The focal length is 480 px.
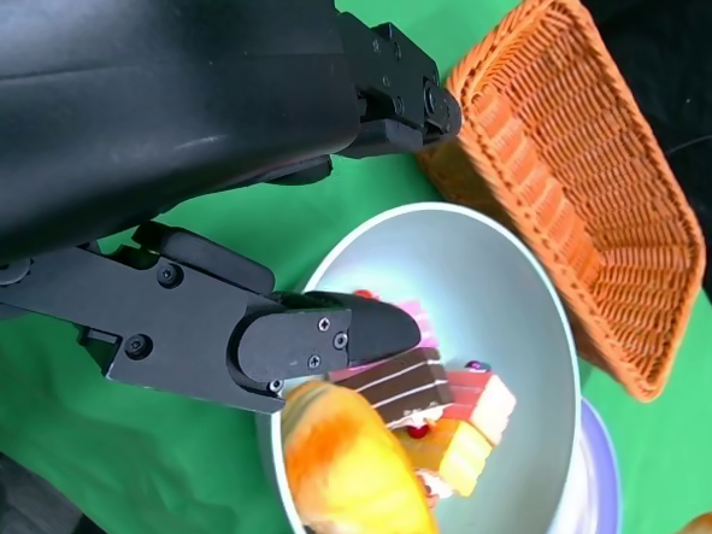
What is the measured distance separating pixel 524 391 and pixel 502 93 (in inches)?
10.66

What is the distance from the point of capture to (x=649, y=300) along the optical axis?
1.405 ft

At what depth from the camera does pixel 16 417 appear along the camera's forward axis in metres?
0.228

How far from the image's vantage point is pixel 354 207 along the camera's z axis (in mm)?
342

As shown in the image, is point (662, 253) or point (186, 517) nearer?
point (186, 517)

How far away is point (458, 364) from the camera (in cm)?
31.6

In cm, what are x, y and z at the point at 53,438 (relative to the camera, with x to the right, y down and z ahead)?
(-14.8, 8.4, 23.4)

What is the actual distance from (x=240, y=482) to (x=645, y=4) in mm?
851

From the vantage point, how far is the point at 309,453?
0.188 m

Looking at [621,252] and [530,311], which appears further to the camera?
[621,252]

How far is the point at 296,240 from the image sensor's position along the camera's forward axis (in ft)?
1.028

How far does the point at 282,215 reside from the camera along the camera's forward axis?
12.22 inches

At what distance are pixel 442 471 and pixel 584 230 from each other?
0.332 meters

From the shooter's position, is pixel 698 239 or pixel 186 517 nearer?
pixel 186 517

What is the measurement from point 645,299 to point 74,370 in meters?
0.456

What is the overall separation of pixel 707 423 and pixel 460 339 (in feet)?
1.561

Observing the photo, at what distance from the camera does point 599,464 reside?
408mm

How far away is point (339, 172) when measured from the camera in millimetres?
338

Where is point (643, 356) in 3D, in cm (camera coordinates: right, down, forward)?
(24.1, 7.5, 38.5)

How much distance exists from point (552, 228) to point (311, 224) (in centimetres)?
24.9

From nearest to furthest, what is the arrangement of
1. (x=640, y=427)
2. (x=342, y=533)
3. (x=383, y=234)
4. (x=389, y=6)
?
(x=342, y=533), (x=383, y=234), (x=389, y=6), (x=640, y=427)

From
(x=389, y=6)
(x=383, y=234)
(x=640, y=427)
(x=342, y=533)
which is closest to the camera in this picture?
(x=342, y=533)

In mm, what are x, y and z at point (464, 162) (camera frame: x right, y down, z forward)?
(74, -71, 321)
